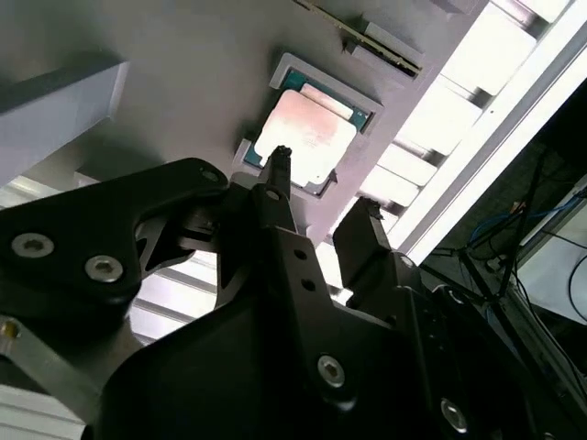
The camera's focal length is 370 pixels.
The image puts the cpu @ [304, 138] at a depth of 0.19 metres.
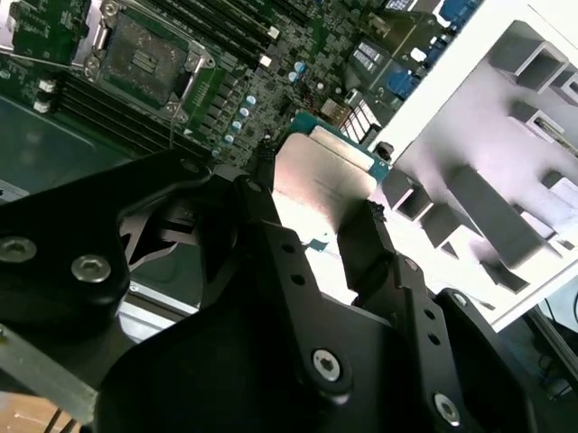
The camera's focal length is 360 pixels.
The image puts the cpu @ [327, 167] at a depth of 0.14 metres.
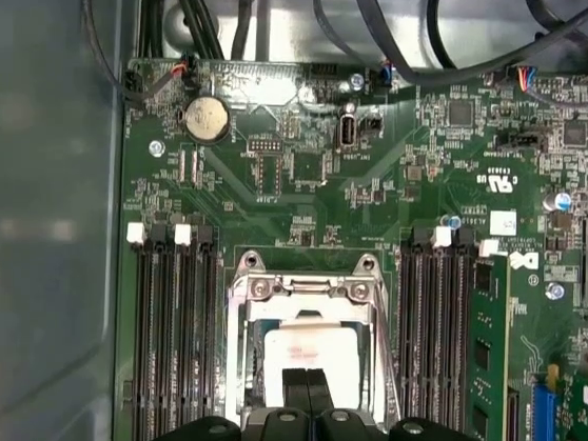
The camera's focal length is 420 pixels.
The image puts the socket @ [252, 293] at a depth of 0.19 metres.
